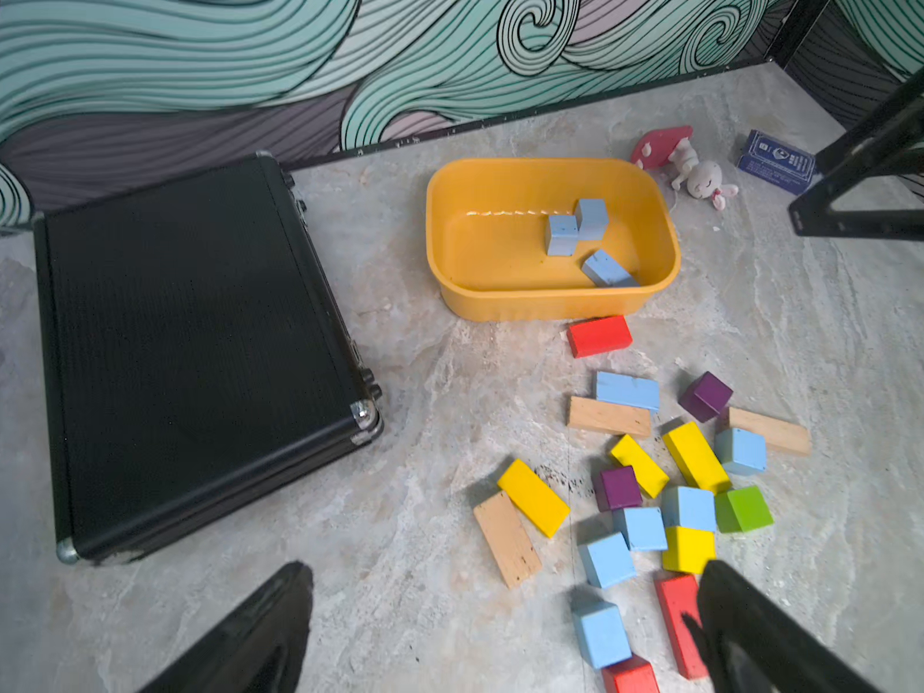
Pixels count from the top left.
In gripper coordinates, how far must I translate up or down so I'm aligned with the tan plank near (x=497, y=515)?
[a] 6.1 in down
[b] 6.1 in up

[a]

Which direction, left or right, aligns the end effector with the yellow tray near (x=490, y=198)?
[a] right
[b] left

[b]

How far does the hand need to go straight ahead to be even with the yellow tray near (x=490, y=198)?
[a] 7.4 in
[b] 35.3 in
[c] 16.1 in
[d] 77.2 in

[c]

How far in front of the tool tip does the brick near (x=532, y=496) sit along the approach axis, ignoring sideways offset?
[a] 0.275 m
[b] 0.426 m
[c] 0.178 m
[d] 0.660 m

[c]

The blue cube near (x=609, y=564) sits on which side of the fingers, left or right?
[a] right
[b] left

[a]

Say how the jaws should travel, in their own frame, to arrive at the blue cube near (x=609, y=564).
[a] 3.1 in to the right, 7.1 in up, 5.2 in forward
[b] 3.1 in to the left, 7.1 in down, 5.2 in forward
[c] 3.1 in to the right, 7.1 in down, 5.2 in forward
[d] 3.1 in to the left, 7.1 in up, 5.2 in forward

[c]

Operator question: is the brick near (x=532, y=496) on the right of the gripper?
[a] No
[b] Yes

[b]

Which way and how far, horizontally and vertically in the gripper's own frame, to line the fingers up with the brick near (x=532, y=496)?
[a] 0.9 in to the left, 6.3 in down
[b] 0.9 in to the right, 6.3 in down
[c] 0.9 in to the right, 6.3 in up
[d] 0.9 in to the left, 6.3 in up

[b]

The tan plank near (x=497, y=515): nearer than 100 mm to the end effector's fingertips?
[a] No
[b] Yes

[a]

